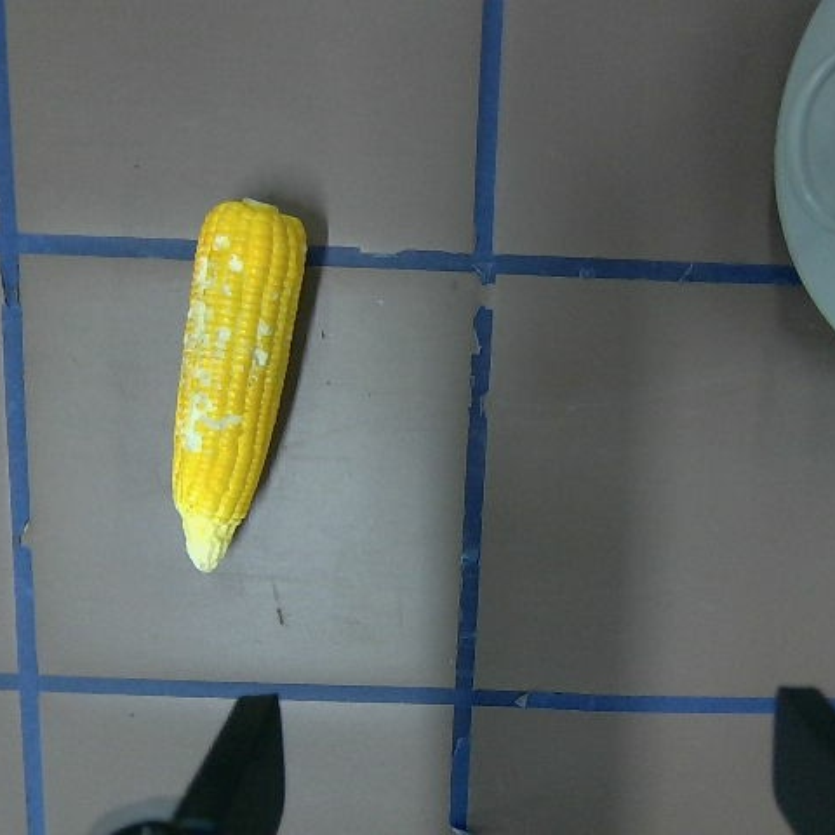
Along the camera's viewing axis, the corn is 35.8 cm out.
The estimated width of the corn is 4.6 cm.
